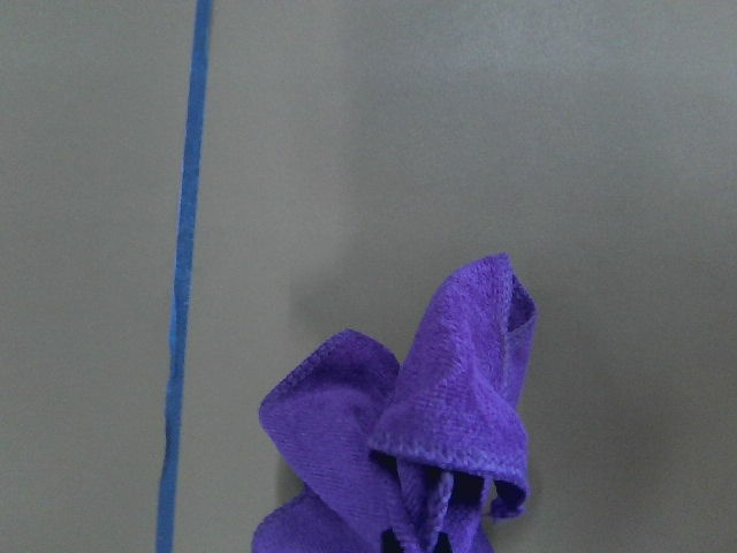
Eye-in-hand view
- The spot at pixel (x=416, y=69) is how far from the camera? No need to be exact.
- roughly 27 cm
- Tell me the distance between the camera and the spot at pixel (x=549, y=462). No need to be exact.
- roughly 26 cm
- Camera-to-spot at pixel (x=57, y=168) range? No need to be exact.
- roughly 31 cm
- Depth estimate for the spot at pixel (x=116, y=492), please. No need to be exact.
- roughly 30 cm
- Depth reading at the spot at pixel (x=78, y=379)? No need to be exact.
- roughly 31 cm
